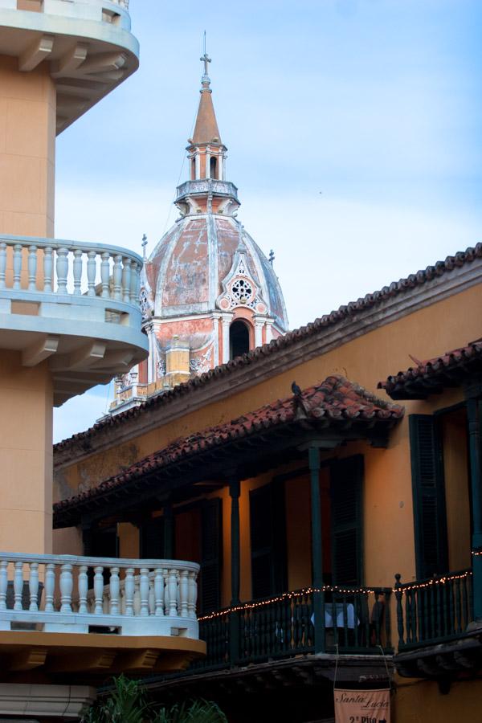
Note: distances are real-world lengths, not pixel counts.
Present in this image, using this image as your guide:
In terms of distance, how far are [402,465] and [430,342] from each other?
58.2 inches

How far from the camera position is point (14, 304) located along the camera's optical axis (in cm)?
1783

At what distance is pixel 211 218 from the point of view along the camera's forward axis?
68625 mm

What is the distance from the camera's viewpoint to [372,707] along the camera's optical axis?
19.8 m

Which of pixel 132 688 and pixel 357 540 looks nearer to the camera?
pixel 132 688

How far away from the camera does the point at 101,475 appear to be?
97.4 ft

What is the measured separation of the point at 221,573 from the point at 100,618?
741 cm

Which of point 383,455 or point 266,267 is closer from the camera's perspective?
point 383,455

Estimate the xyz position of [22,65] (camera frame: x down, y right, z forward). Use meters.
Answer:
(-3.16, -2.33, 19.03)

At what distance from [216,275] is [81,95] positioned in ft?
157

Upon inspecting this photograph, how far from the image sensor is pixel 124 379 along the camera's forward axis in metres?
69.9

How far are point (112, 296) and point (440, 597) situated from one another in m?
4.78

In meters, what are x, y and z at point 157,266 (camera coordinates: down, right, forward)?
(-3.60, -3.14, 67.50)

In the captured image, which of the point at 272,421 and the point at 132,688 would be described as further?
the point at 272,421

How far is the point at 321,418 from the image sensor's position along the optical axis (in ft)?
66.6

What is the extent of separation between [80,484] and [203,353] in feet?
118

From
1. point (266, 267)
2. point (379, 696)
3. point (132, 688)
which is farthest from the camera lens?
point (266, 267)

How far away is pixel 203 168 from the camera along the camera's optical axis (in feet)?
230

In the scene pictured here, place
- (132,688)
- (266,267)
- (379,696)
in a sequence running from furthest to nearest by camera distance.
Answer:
(266,267), (379,696), (132,688)

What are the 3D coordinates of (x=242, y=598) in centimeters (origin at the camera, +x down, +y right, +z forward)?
(317, 2, 2392)

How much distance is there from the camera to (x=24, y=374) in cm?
1859

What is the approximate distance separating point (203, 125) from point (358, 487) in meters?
50.9

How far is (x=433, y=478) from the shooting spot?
2012 cm
